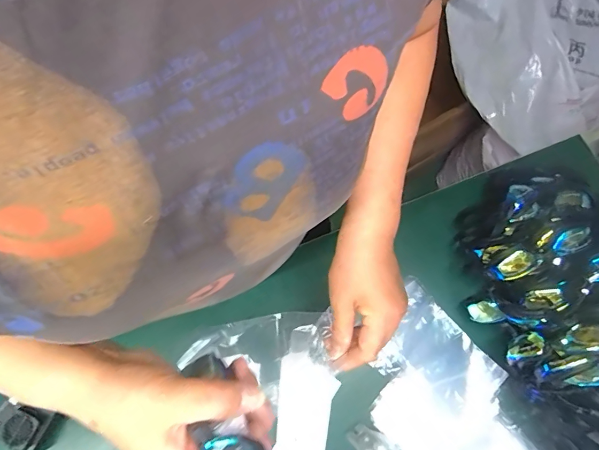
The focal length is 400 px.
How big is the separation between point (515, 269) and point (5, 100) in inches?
23.68

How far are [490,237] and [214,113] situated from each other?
1.690 feet

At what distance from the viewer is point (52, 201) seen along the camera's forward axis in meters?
0.17

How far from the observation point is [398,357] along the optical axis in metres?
0.58

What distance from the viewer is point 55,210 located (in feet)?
0.56

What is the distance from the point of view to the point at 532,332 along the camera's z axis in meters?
0.51

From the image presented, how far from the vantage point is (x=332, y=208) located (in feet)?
0.87

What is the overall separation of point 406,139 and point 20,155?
1.047 feet

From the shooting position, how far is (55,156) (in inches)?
6.03

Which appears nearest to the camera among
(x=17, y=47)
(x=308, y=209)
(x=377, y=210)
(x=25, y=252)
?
(x=17, y=47)

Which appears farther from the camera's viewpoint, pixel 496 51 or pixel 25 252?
pixel 496 51

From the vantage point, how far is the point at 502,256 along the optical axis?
55.4 centimetres

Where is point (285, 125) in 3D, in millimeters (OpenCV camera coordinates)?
(-7, -49, 198)

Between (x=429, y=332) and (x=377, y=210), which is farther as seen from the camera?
(x=429, y=332)

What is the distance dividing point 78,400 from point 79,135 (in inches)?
7.82

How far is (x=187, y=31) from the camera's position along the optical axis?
0.15 meters

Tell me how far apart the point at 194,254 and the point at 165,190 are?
0.169 ft

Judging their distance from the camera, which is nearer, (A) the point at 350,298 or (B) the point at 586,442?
(A) the point at 350,298

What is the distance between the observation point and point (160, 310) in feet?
0.88

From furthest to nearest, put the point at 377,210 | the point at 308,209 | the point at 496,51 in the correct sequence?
the point at 496,51 → the point at 377,210 → the point at 308,209

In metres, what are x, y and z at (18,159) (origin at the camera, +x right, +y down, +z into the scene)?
(-0.103, -0.024, 0.150)

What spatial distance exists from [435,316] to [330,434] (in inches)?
9.16

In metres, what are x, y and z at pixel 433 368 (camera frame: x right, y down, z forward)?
(0.197, 0.210, 0.576)
